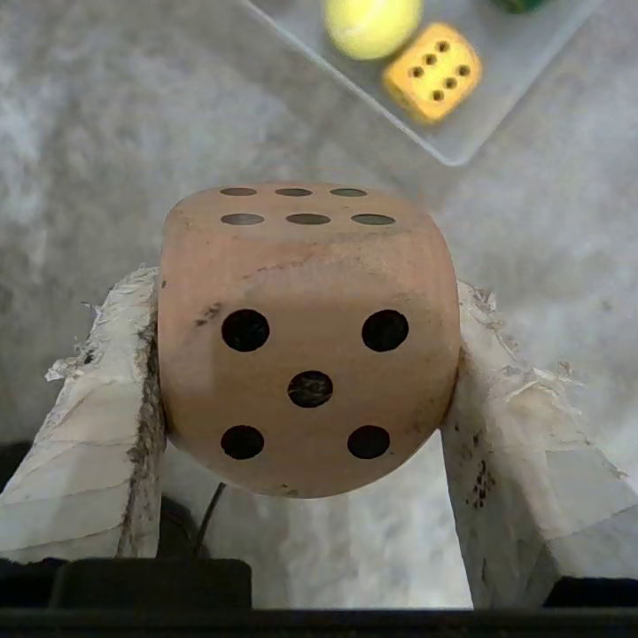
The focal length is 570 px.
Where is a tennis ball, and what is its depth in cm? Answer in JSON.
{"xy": [375, 32], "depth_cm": 38.0}
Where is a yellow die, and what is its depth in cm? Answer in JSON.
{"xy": [430, 78], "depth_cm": 39.1}
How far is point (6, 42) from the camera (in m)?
0.449
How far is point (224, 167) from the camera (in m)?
0.473
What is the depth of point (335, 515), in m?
0.574
